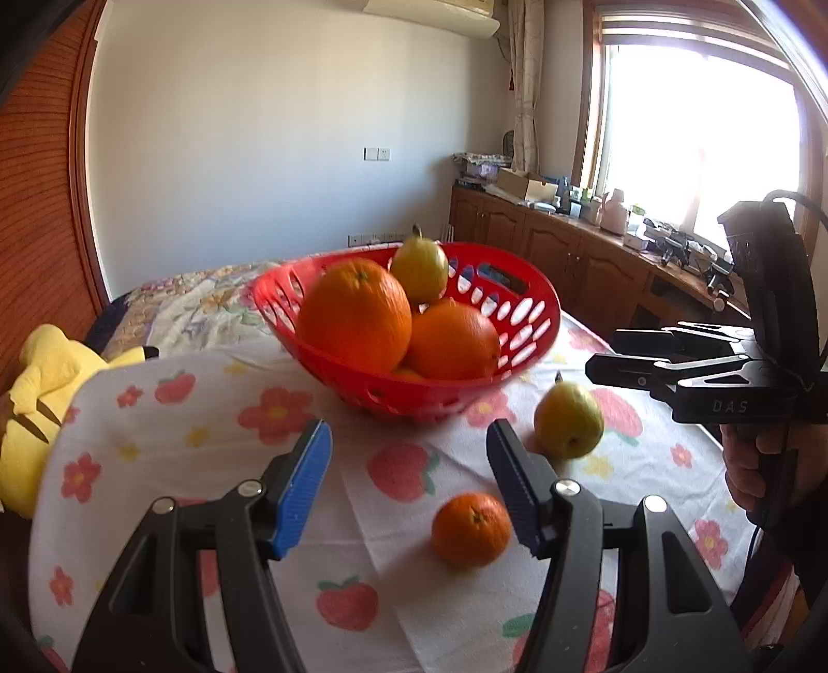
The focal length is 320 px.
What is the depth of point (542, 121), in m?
1.617
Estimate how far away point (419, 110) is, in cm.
169.3
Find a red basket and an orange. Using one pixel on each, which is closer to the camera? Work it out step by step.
Red basket: pixel (524, 314), depth ≈ 28.2 cm
Orange: pixel (355, 314), depth ≈ 17.5 cm
Compare the depths: 17.5 < 28.2
Answer: orange
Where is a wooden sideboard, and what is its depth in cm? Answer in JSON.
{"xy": [610, 286], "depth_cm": 119.1}
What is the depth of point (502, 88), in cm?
174.7
